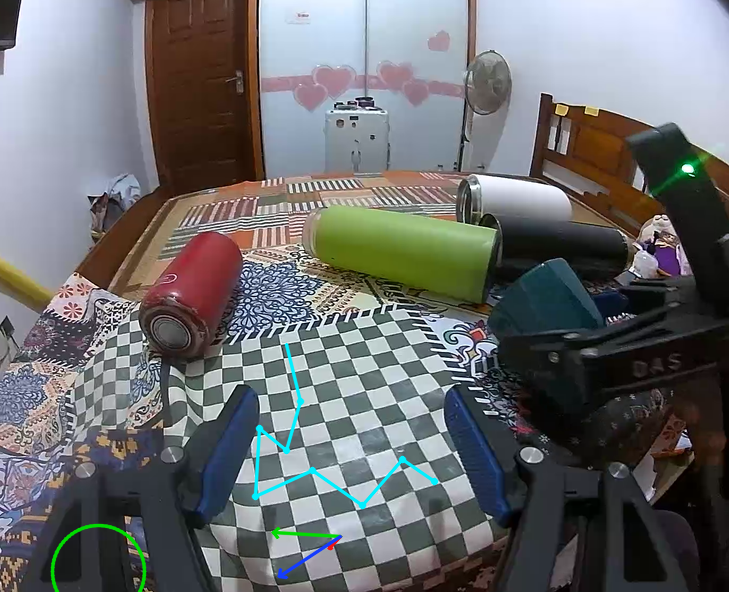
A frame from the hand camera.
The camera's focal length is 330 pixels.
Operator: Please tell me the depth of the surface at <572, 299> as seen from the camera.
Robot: 0.159 meters.
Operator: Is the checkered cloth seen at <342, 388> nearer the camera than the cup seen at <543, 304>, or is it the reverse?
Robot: The cup.
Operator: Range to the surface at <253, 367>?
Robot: 0.211 meters.
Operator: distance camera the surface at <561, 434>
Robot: 0.157 meters.
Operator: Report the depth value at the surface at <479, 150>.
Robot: 2.144 meters.
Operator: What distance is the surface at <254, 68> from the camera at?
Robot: 1.559 meters.
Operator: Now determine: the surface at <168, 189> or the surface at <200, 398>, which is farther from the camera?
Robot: The surface at <168, 189>.
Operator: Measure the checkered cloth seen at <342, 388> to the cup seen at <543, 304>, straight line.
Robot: 0.133 meters.
